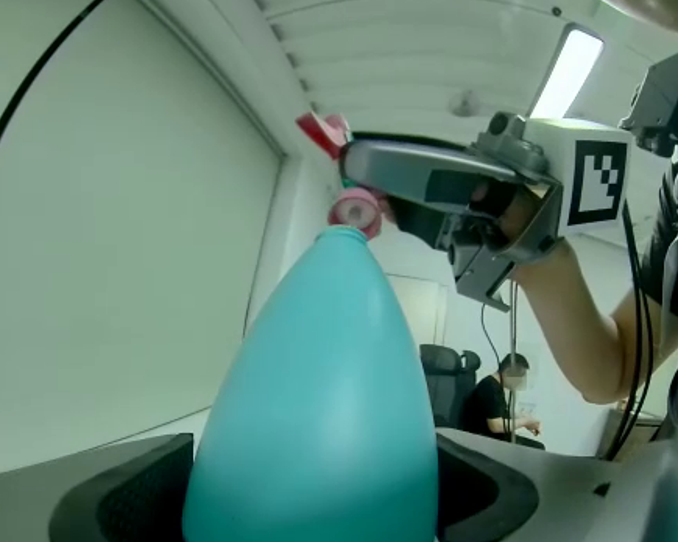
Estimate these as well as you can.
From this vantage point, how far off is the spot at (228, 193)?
about 59.8 in
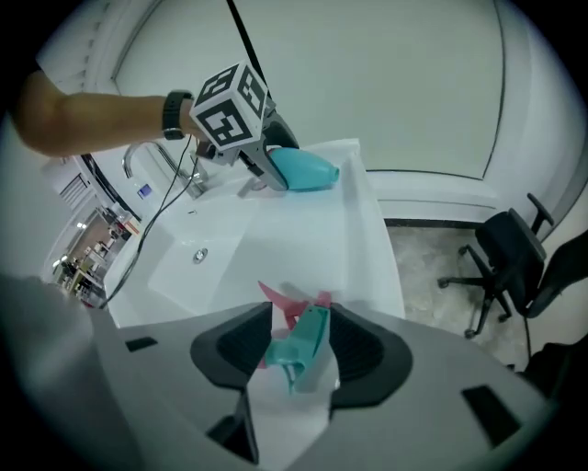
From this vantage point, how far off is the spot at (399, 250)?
about 29.9 in
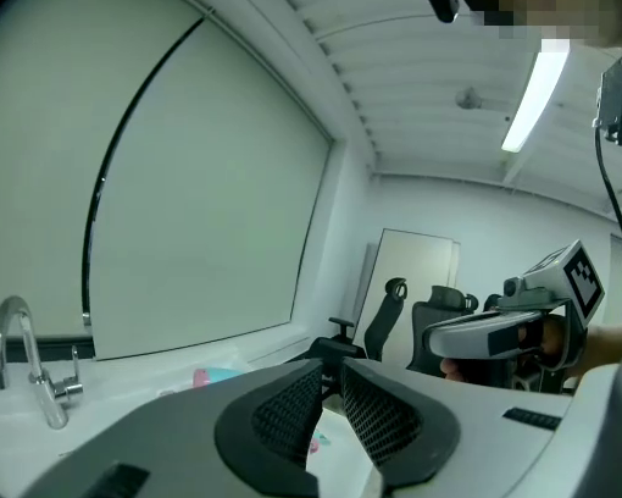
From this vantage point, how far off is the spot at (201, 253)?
about 46.0 in
